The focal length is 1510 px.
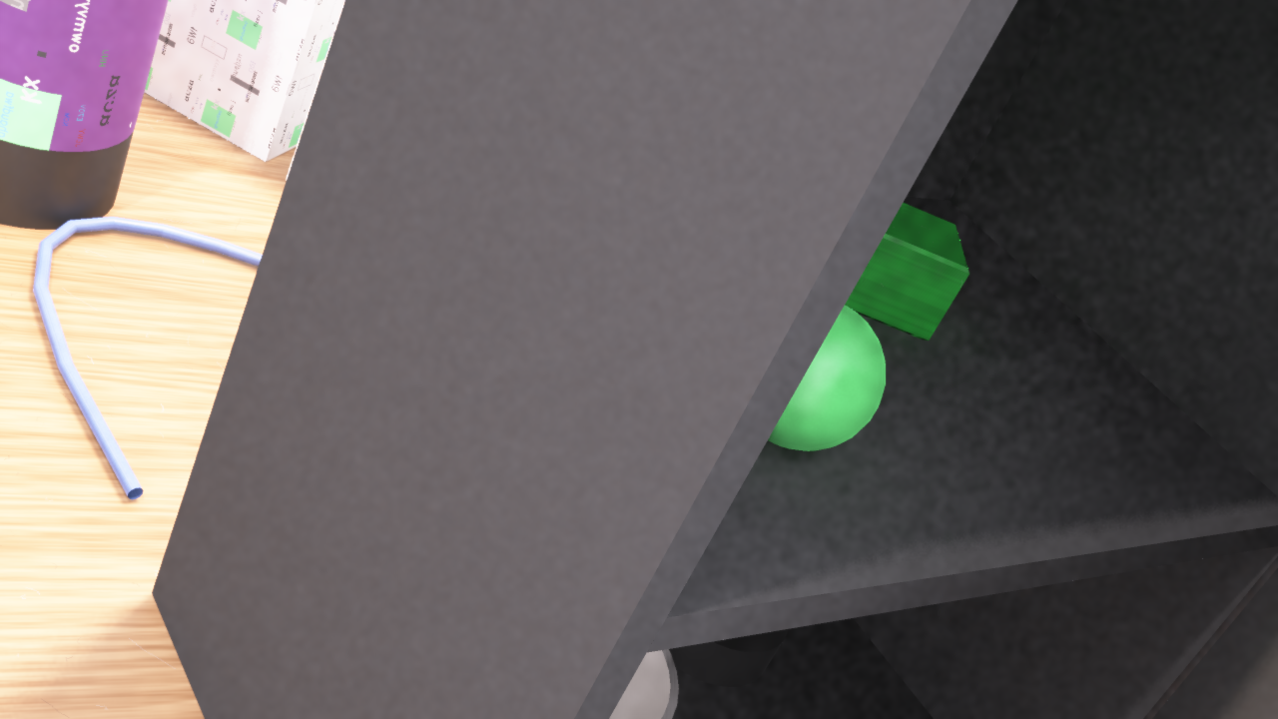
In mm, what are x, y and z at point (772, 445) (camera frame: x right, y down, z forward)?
(35, 22, 392)

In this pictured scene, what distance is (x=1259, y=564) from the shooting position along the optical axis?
1.640 ft

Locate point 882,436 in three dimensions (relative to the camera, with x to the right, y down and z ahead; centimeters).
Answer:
(6.7, 2.1, 42.0)

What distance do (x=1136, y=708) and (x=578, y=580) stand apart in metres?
0.295

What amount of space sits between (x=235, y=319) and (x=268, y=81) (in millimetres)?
159

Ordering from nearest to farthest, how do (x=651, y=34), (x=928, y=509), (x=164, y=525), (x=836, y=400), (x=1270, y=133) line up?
(x=651, y=34) → (x=836, y=400) → (x=928, y=509) → (x=1270, y=133) → (x=164, y=525)

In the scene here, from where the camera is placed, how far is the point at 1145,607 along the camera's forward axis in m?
0.533

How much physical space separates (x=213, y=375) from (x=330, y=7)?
0.226 meters

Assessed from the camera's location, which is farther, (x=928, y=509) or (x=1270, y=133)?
(x=1270, y=133)

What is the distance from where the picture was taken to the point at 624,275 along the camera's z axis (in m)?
0.310

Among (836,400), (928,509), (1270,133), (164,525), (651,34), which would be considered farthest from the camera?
(164,525)

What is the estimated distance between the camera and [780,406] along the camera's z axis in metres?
0.288

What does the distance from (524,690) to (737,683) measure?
24.8 cm

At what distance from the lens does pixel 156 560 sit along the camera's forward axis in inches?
20.64

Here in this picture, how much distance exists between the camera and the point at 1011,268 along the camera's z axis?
0.566m

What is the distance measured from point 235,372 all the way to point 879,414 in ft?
0.632

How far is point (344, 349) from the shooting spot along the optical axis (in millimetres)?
403

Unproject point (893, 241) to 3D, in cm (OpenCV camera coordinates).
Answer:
(7.8, -3.6, 46.4)

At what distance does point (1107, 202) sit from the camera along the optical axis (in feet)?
1.782

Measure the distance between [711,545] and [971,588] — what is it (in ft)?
0.272

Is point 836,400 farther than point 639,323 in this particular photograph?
Yes

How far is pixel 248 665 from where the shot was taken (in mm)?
451

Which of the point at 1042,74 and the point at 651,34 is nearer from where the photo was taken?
the point at 651,34
